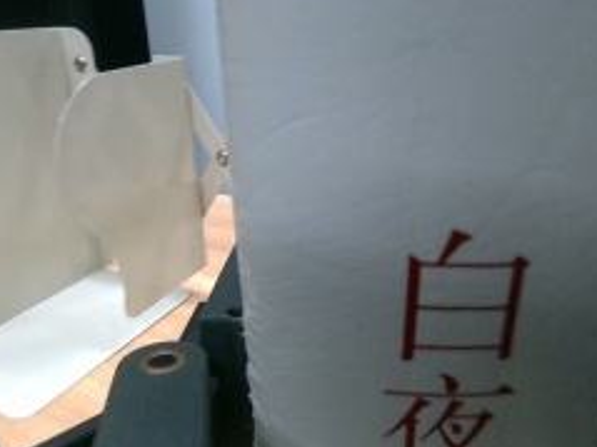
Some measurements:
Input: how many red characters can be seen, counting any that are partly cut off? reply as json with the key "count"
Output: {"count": 2}
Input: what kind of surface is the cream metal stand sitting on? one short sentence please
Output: it's sitting on a light wood-coloured surface.
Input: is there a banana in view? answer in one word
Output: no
Input: Please verify whether the lens is less than 10cm from the book at 463,188.
Output: yes
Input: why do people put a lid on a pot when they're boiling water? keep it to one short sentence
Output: a lid traps heat so the water boils faster.
